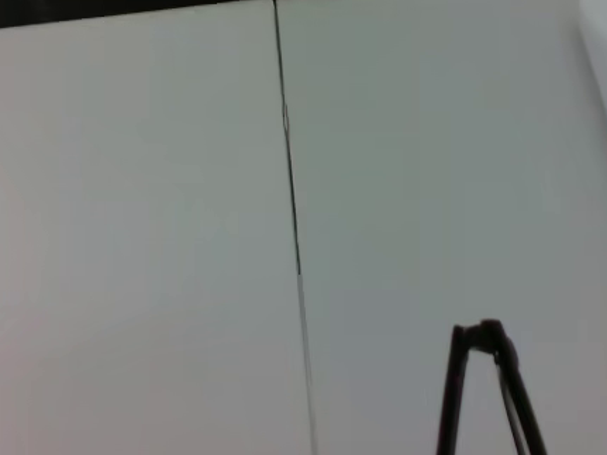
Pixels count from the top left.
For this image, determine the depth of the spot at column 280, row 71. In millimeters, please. 1002
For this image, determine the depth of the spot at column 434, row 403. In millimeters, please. 845
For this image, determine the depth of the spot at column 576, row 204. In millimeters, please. 915
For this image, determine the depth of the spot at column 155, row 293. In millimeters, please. 899
